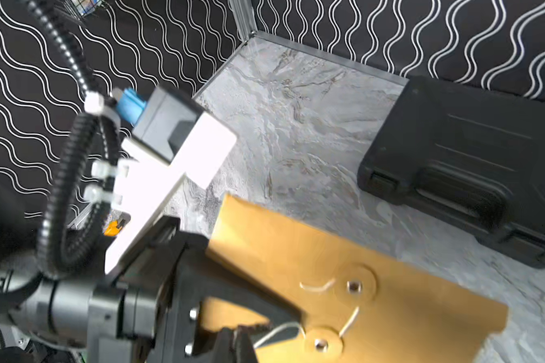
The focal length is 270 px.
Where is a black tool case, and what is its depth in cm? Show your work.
Pixel: (494, 161)
Edge pixels: (463, 229), (508, 95)
Apparent size = √((508 - 463)² + (229 - 95)²) = 141 px
Actual size ≈ 18.8 cm
Depth = focal length × actual size / apparent size = 270 × 18.8 / 141 = 36.0 cm
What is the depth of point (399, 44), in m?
0.499
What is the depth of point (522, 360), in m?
0.303
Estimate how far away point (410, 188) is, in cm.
36.8
